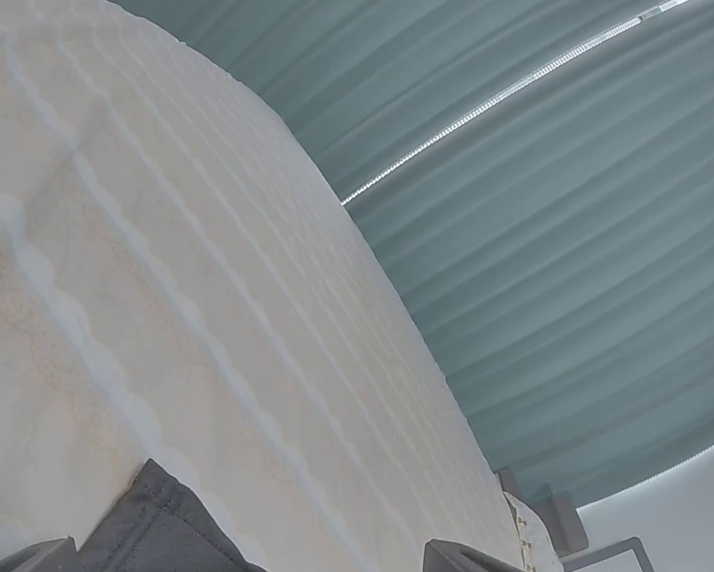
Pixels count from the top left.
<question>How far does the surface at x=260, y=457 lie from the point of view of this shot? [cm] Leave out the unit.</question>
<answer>19.3</answer>
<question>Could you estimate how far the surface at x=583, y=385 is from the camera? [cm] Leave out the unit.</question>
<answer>147.7</answer>
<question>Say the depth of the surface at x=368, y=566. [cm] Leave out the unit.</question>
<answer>23.0</answer>
